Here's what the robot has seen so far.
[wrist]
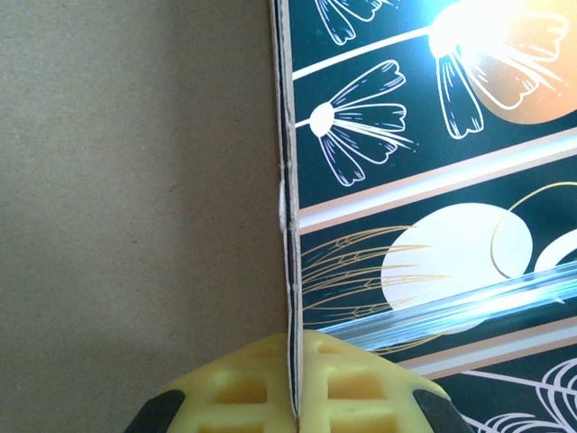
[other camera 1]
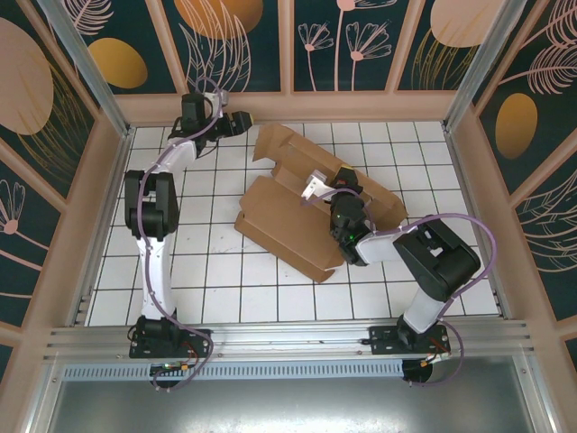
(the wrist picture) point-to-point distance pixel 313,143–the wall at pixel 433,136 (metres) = 0.159
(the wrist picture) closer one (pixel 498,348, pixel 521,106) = pixel 521,106
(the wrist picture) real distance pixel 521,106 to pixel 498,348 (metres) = 0.371
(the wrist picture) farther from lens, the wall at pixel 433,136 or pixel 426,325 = pixel 426,325
